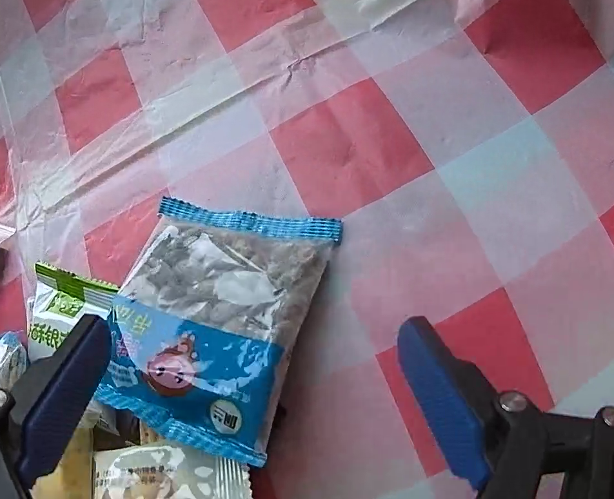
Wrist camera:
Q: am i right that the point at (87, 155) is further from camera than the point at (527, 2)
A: Yes
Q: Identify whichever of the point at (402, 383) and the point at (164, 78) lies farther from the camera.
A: The point at (164, 78)
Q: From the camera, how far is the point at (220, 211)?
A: 0.174 m
